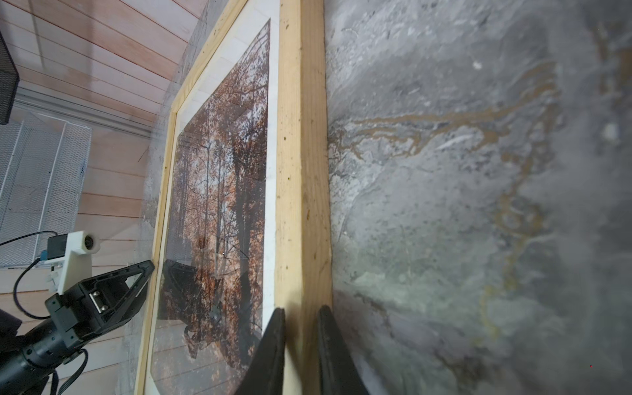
The surface at (503,55) lies at roughly 0.069 m from the camera.
The surface at (560,45) lies at roughly 0.061 m from the camera.
The surface at (353,324) lies at roughly 0.095 m from the camera.
The surface at (275,25) lies at roughly 0.160 m from the camera.
The surface at (61,318) lies at roughly 0.261 m from the camera.
The surface at (408,85) lies at roughly 0.091 m from the camera.
